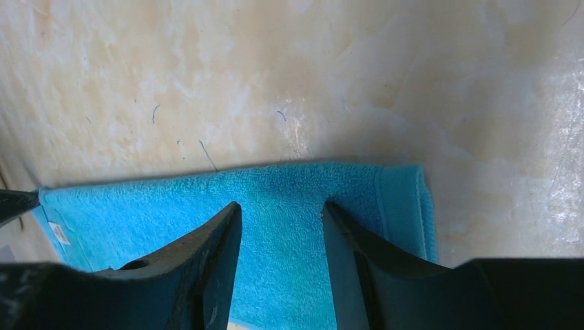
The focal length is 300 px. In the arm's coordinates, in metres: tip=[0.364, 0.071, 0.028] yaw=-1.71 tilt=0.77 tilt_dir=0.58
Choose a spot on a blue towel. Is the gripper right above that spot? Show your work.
Blue towel: at (118, 220)
Going straight down, the gripper lands at: (295, 200)
Gap right in the image ≈ -0.197 m
Gap up in the image ≈ -0.071 m
Image right, in the arm's axes = (cos(yaw), sin(yaw)) = (cos(-1.71), sin(-1.71)) = (-0.139, -0.990)
Image up, in the arm's axes = (-sin(yaw), cos(yaw)) = (0.990, -0.139)
Move = gap right · image right + gap up · image up = -0.197 · (-0.139, -0.990) + (-0.071) · (0.990, -0.139) = (-0.043, 0.205) m
New position = tip + move = (0.364, 0.071) + (-0.043, 0.205) = (0.321, 0.276) m
Distance to move = √((-0.043)² + 0.205²) = 0.209 m
Lined up (within 0.02 m)? 0.209 ≥ 0.02, so no
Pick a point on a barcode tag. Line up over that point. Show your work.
Barcode tag: at (57, 230)
Going straight down, the gripper lands at: (295, 200)
Gap right in the image ≈ -0.371 m
Gap up in the image ≈ -0.138 m
Image right, in the arm's axes = (cos(yaw), sin(yaw)) = (cos(-1.71), sin(-1.71)) = (-0.139, -0.990)
Image up, in the arm's axes = (-sin(yaw), cos(yaw)) = (0.990, -0.139)
Move = gap right · image right + gap up · image up = -0.371 · (-0.139, -0.990) + (-0.138) · (0.990, -0.139) = (-0.085, 0.386) m
New position = tip + move = (0.364, 0.071) + (-0.085, 0.386) = (0.279, 0.457) m
Distance to move = √((-0.085)² + 0.386²) = 0.395 m
Lined up to begin with (within 0.02 m)? 0.395 ≥ 0.02, so no
